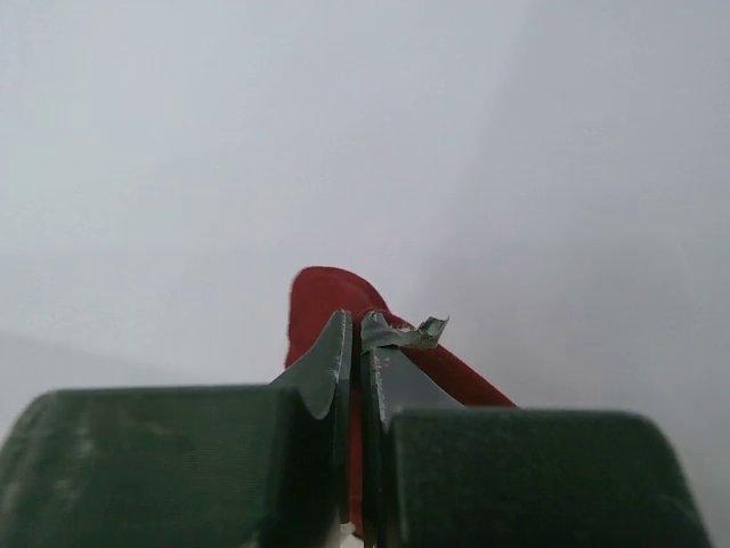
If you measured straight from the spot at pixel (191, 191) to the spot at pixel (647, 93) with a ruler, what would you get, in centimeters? 42.0
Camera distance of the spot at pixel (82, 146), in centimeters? 46.1
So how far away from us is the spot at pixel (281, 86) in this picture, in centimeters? 42.1
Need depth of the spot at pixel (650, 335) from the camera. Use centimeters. 38.8
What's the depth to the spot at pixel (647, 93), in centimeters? 36.5
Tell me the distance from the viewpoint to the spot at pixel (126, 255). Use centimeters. 46.6
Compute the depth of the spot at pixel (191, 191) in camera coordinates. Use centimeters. 44.5
